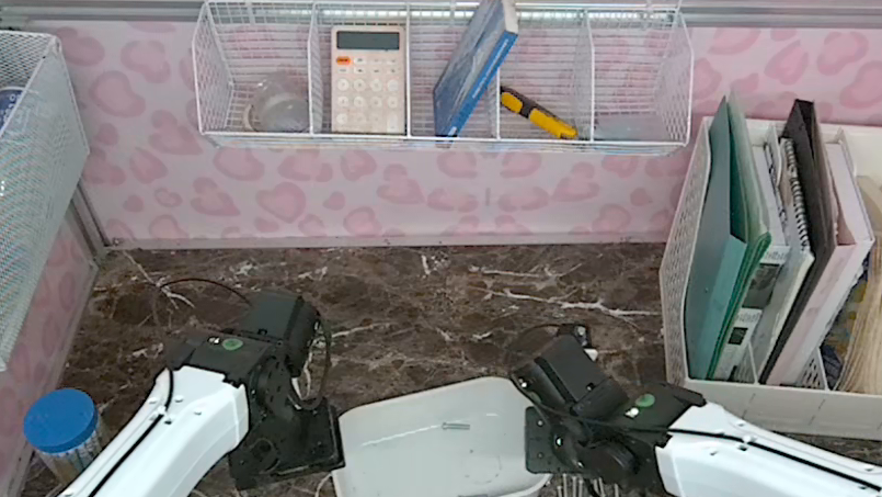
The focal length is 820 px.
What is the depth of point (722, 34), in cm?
102.2
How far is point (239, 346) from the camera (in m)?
0.631
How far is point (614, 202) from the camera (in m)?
1.231
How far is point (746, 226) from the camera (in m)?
0.812
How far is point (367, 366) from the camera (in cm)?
109.7
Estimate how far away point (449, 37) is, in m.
0.986
